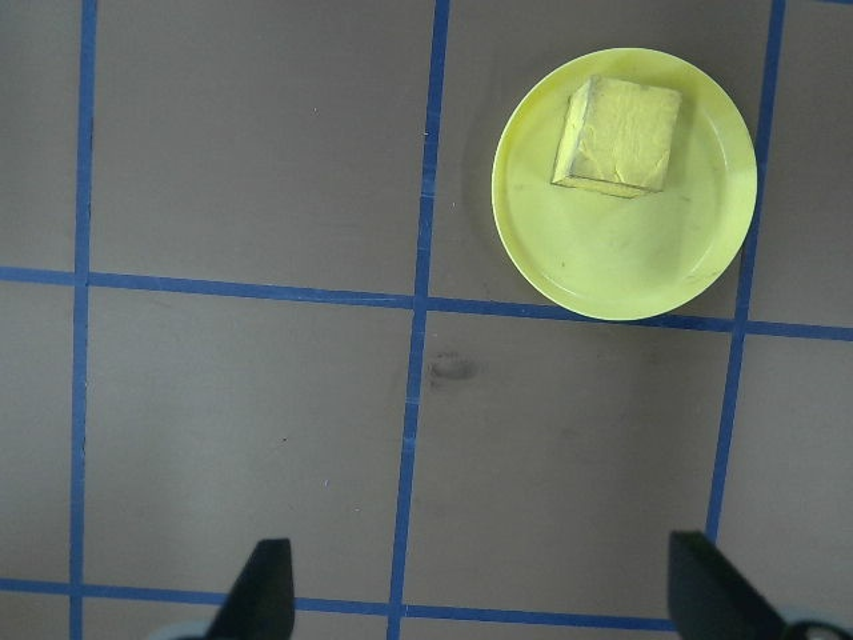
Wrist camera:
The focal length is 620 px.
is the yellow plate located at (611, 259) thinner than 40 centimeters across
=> Yes.
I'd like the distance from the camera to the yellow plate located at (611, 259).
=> 44.5 centimeters.
